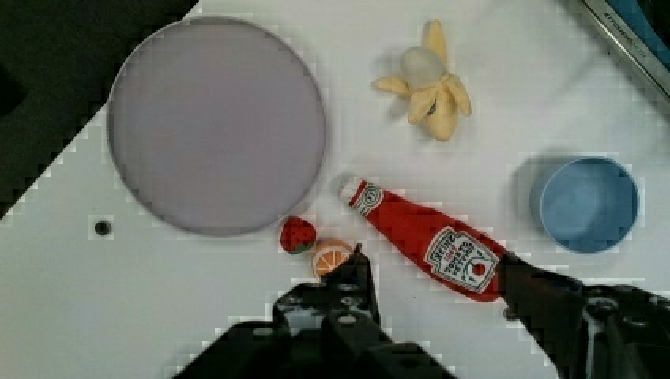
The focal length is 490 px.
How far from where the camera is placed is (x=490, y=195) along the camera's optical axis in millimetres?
574

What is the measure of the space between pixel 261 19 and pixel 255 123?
0.122 m

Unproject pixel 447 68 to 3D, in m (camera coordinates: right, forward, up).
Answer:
(0.124, 0.573, 0.136)

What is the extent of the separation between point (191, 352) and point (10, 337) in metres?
0.206

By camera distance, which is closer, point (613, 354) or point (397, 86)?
point (613, 354)

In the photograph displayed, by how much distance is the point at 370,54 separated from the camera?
22.72 inches

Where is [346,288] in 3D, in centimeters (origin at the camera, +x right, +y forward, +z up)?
(0.1, 13.1, -2.8)

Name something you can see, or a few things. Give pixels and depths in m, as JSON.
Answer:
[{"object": "blue bowl", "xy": [588, 204], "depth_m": 0.563}, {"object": "orange slice", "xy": [331, 256], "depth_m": 0.537}]

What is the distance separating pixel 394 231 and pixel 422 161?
0.318 feet

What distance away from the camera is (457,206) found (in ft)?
1.880

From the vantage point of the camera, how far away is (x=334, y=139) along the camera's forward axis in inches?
22.49

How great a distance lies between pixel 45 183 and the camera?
55.8 cm

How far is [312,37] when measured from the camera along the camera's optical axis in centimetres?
57.4

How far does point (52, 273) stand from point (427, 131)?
0.461 metres

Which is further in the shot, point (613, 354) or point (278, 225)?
point (278, 225)

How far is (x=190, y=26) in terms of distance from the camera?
0.536 metres

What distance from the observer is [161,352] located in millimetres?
558
